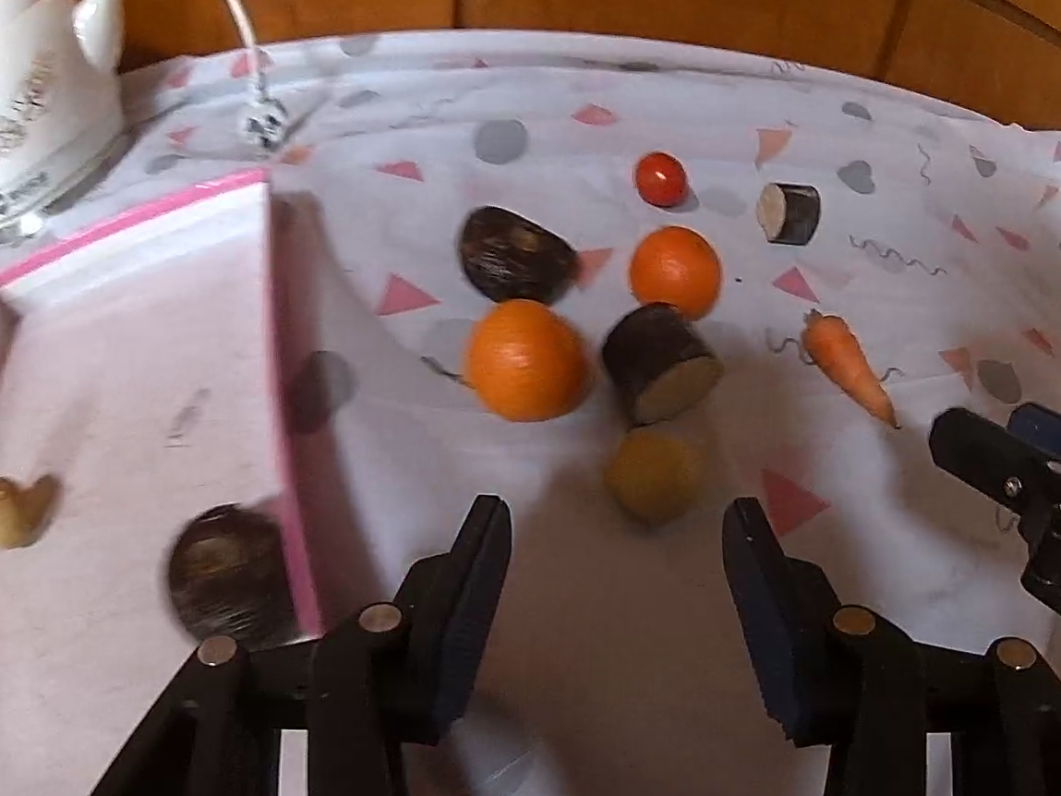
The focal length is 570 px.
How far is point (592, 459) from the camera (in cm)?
18.6
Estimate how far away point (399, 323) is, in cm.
21.3
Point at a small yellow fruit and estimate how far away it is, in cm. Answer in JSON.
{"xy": [652, 476], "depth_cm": 16.5}
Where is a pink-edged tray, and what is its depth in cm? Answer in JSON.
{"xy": [154, 379], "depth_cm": 16.8}
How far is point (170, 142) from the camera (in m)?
0.287
